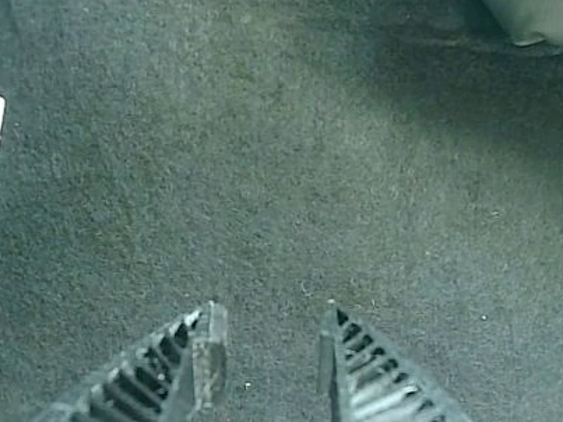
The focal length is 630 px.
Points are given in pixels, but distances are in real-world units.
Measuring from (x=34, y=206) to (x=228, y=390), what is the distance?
0.271ft

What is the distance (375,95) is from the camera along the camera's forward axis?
22.0 centimetres

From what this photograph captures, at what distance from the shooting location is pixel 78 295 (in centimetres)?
19.0

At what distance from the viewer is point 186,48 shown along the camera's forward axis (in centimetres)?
20.8

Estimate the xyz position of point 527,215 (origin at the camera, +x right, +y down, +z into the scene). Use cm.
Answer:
(8.4, 0.2, 22.5)

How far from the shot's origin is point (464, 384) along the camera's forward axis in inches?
8.28

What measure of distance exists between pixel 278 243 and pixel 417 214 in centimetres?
4.9

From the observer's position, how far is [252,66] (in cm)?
21.2

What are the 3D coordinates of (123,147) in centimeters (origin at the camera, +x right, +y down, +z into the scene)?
(-5.0, -2.0, 19.9)

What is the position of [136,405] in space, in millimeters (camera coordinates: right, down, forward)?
(-23, 31, 99)

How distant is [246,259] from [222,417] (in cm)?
4.9

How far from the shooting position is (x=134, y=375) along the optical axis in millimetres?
106

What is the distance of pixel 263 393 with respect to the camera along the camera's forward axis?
19.7 centimetres

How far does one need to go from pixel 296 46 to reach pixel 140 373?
0.462 ft

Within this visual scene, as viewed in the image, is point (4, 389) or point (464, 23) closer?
point (4, 389)

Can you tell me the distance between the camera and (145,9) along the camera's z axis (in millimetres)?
208

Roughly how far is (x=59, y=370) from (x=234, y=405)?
2.12 inches

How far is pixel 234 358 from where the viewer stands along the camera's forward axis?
197 mm

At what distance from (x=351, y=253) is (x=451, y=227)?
37 millimetres
